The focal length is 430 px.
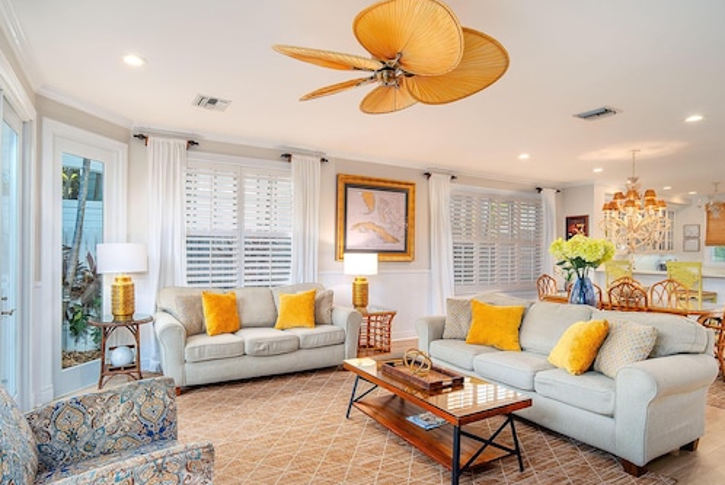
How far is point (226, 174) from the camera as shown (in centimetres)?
497

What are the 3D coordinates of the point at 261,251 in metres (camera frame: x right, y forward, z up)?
(-1.27, 5.20, -0.11)

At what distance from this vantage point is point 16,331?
116 inches

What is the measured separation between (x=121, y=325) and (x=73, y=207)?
119cm

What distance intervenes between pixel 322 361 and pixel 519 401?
2.29 metres

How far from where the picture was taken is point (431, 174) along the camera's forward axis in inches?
258

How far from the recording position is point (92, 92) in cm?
350

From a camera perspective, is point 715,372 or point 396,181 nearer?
point 715,372

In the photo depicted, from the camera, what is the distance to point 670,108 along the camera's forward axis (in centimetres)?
403

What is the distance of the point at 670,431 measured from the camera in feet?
9.02

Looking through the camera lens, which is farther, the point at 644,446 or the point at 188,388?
the point at 188,388

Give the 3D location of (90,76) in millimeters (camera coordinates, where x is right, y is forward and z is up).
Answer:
(-2117, 3175, 1290)

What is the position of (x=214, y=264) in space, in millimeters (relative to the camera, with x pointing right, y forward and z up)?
(-1748, 4871, -258)

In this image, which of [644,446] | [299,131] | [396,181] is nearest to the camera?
[644,446]

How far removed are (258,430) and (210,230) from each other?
2.58 metres

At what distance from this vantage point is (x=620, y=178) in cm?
762

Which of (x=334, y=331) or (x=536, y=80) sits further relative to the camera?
(x=334, y=331)

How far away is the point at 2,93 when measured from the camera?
100 inches

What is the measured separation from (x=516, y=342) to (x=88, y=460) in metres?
3.26

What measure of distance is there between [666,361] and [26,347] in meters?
4.41

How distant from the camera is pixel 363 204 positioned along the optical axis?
5.95m

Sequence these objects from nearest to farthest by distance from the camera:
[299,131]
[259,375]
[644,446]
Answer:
[644,446]
[259,375]
[299,131]

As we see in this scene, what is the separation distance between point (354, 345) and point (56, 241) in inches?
119
